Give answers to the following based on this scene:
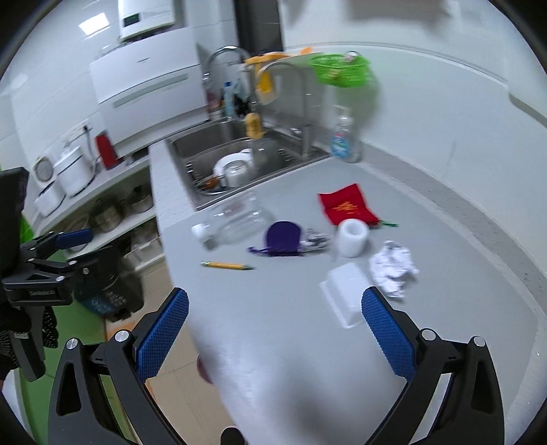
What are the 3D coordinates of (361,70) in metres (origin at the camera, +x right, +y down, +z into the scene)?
(0.190, -0.360, 0.332)

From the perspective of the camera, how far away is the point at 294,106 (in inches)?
26.36

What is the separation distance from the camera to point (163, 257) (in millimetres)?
1362

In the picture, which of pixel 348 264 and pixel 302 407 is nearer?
pixel 302 407

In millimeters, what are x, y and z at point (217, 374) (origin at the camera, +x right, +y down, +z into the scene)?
(-71, 173, 208)

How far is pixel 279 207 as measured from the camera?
416mm

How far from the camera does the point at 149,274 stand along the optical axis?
1.357 m

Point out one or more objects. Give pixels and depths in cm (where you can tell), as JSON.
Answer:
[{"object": "clear tray", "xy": [343, 296]}, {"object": "clear bottle", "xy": [236, 220]}, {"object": "purple pouch", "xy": [283, 237], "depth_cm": 34.7}, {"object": "pencil", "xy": [227, 265], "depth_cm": 32.0}, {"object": "white cup", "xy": [352, 237], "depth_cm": 28.7}, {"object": "red pouch", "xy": [347, 207], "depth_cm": 38.4}]

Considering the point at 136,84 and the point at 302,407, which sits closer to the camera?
the point at 302,407

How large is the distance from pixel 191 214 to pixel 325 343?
365 mm

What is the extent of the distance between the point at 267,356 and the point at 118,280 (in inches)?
45.98

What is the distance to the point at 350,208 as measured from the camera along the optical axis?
381 millimetres

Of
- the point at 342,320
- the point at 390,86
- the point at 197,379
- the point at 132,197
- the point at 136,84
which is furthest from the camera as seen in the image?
the point at 132,197

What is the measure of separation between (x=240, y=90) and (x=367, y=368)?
3.274 ft

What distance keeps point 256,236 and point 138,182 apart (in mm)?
1309

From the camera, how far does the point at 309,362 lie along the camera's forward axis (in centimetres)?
21.3

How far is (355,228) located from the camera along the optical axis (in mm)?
305

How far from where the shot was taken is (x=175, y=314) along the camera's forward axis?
3.55 inches
